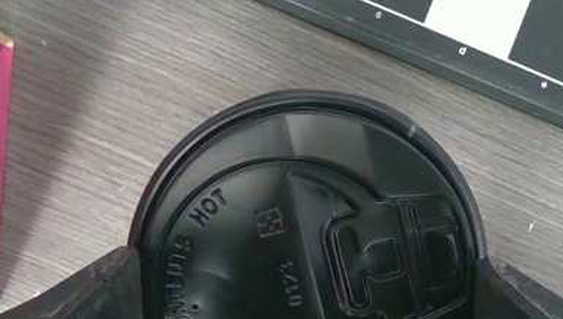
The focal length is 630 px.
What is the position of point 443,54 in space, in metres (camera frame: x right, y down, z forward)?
(0.063, -0.040, 0.245)

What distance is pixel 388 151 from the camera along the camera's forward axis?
0.469ft

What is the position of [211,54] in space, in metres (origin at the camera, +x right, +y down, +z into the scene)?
(-0.028, -0.042, 0.264)

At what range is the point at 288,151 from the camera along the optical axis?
145mm

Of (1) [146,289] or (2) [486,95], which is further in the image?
(2) [486,95]

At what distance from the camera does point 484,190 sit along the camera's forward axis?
0.871ft

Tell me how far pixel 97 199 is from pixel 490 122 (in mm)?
167

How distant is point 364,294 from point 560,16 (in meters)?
0.164

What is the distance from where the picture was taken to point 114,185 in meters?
0.263

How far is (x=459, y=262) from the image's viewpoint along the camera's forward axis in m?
0.140

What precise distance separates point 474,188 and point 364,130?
139 millimetres

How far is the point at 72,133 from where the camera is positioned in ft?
0.863

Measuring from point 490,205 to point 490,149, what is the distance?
0.024 meters

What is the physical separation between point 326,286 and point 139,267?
0.140 feet

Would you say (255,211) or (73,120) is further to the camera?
(73,120)

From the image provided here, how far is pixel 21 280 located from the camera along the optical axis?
0.861 feet

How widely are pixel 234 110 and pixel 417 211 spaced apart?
0.048 meters

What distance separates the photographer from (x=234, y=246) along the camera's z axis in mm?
144

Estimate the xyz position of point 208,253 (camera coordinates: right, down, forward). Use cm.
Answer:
(-1.6, 2.2, 14.4)

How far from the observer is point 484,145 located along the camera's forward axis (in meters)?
0.266
